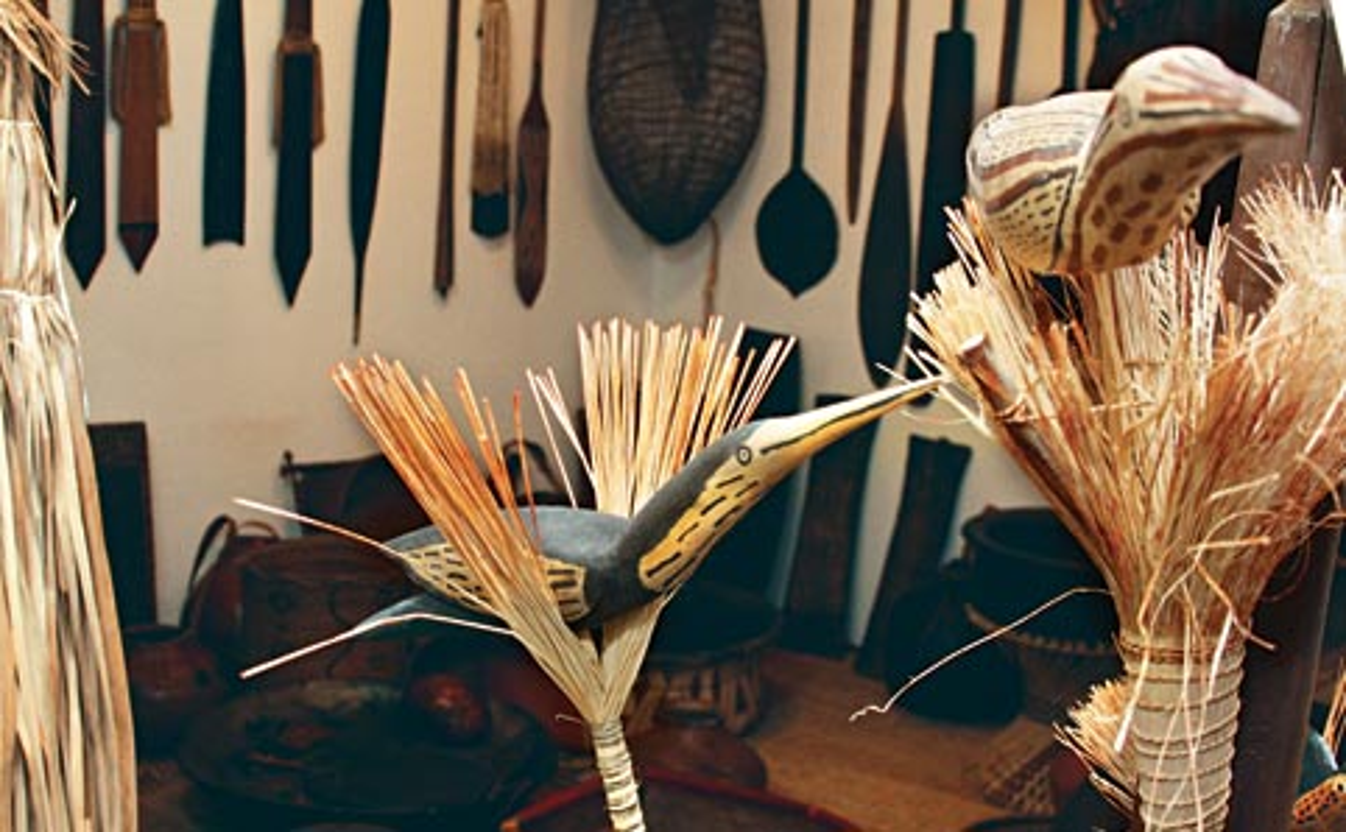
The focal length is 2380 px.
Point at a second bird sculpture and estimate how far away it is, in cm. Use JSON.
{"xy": [1115, 160], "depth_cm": 128.9}
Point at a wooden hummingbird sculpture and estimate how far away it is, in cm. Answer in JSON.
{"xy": [660, 526], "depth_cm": 148.6}
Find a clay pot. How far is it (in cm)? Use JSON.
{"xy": [168, 682], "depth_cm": 288.3}
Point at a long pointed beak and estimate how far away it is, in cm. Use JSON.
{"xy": [830, 422], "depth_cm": 145.6}
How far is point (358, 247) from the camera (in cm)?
312.6
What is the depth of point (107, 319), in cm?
275.3
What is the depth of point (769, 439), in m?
1.46
